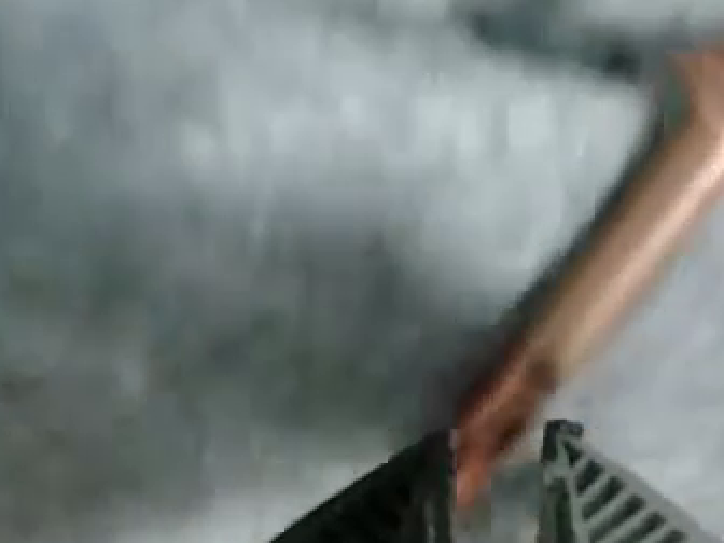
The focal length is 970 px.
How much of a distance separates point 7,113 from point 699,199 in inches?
3.64

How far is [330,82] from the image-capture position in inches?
5.25

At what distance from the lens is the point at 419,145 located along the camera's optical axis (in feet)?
0.442

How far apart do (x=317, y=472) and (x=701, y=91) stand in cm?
7.9

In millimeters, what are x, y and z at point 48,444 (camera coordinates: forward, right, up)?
(122, -37, -21)

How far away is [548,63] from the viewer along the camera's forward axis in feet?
0.460

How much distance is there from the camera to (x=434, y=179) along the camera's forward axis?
134 millimetres

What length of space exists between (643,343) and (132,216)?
0.072 m

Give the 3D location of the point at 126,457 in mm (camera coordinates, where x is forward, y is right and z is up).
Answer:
(123, -29, -23)

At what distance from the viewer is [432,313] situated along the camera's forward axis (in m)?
0.133

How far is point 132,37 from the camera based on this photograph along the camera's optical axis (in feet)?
0.424

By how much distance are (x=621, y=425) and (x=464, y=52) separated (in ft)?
0.189

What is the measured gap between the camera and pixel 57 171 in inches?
4.94

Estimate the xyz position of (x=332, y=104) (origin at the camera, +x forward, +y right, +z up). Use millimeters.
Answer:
(133, -4, 22)

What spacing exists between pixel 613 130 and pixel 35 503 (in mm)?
92

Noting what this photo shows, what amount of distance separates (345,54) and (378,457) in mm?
54

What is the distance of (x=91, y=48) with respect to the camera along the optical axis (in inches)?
5.04

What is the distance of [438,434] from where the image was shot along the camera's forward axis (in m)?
0.129
